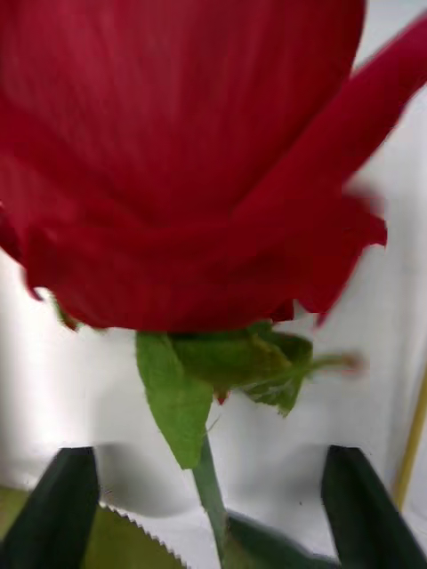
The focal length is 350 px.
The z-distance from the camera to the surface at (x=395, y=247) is 99 mm.
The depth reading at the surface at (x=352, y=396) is 104 mm.
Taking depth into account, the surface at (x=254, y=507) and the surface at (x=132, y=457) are 42 mm apart.
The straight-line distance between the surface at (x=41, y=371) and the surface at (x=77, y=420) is 20 mm.
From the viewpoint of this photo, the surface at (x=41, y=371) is 115 mm away.
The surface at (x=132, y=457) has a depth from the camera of 114 mm.
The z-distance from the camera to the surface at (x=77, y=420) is 115 mm.
